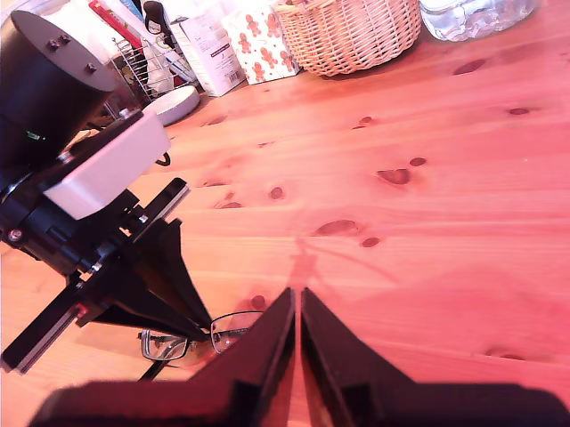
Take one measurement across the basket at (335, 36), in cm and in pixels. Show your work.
True size ≈ 20.1 cm
Edge pixels: (286, 38), (417, 38)
Apparent size = 417 - 286 = 131 px
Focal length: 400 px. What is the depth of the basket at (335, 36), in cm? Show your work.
Distance from the camera = focal length * true size / apparent size = 400 * 20.1 / 131 = 61.4 cm
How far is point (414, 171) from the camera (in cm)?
38.0
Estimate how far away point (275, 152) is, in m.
0.531
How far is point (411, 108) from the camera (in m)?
0.476
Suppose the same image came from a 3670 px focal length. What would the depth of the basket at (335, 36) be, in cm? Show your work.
Distance from the camera = focal length * true size / apparent size = 3670 * 20.1 / 131 = 563.1 cm
